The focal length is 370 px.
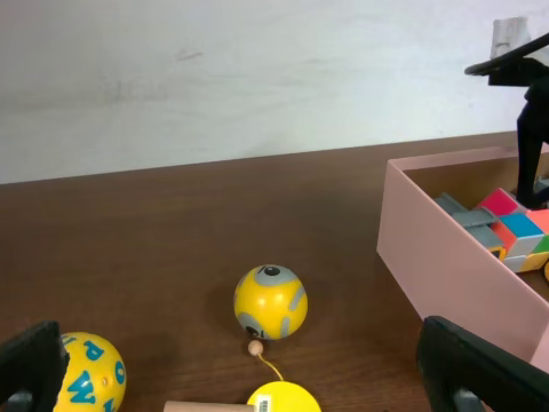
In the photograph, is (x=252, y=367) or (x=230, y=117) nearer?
(x=252, y=367)

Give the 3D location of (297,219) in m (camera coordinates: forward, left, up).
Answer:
(0.456, -0.027, -0.016)

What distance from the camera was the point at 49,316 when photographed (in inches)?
12.99

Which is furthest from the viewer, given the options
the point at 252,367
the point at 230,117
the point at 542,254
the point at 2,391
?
the point at 230,117

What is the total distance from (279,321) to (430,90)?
1.623 feet

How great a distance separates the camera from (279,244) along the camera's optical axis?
0.413 meters

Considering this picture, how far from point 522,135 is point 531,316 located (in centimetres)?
15.3

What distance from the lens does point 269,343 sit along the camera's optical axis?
0.297 meters

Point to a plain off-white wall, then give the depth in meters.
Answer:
[162,80], 0.545 meters

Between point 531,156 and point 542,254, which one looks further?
point 542,254

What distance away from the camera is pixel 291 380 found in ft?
0.882

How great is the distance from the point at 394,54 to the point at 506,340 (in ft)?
1.536

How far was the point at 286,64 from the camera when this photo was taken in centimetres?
55.9

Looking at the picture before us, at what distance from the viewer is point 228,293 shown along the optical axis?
34.8cm

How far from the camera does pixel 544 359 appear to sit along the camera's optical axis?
0.206 metres

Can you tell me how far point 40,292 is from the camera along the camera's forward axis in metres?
0.358

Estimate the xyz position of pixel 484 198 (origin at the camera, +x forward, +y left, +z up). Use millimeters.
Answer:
(356, -192, 7)

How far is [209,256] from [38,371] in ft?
1.047
